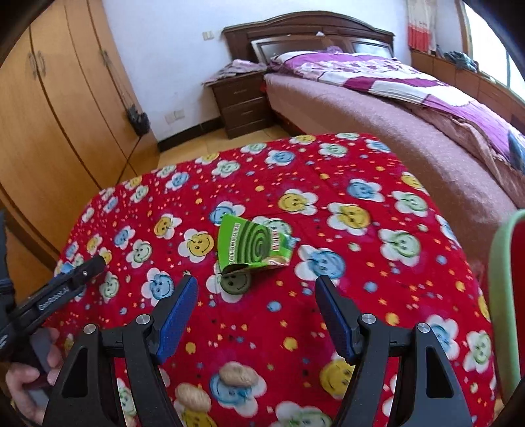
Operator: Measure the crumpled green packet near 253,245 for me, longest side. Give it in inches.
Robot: Approx. 2.4 inches
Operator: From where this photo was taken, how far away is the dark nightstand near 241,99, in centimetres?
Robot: Approx. 135.3 centimetres
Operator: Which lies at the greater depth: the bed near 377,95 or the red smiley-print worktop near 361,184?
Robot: The bed
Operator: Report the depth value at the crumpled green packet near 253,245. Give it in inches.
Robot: Approx. 6.5 inches
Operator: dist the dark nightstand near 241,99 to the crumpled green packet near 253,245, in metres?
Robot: Approx. 1.550 metres
